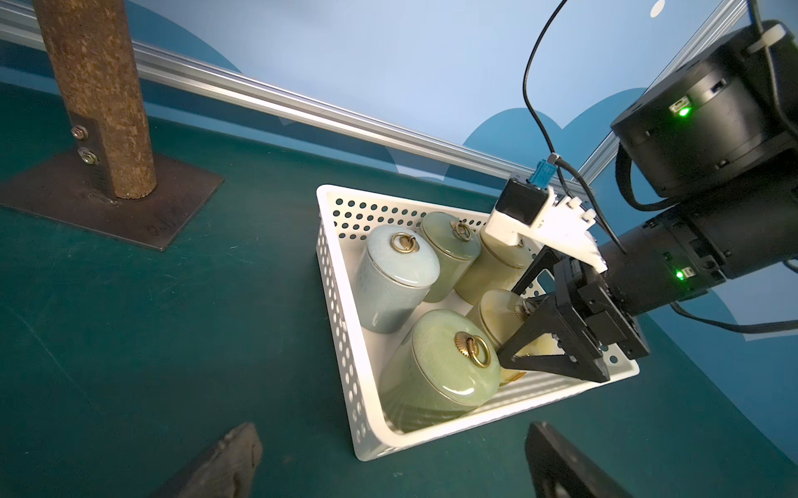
In the wrist camera's frame, what's the left/right, up/down and forward/back translation from the pale blue canister located at (397, 276) to the white perforated basket located at (340, 302)? Measure in mm. Positive means right and up and forward.
Answer:
(-43, -17, -37)
In image coordinates, is the yellow-green tea canister located at (496, 310) located right or left of the white perforated basket located at (340, 302)?
Answer:
right
Determine whether the gripper lies to the right or left of the green canister located at (449, 371) in image coordinates.
Answer:
left
